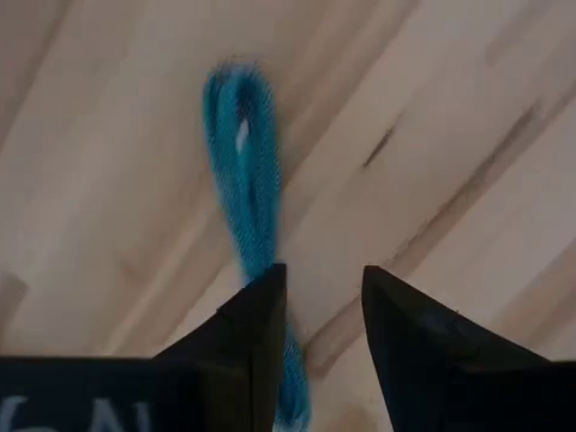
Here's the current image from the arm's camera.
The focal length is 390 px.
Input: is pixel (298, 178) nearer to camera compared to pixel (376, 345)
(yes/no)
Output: No
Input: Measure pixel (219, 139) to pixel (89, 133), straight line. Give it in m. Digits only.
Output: 0.060
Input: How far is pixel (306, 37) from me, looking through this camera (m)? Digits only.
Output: 0.156
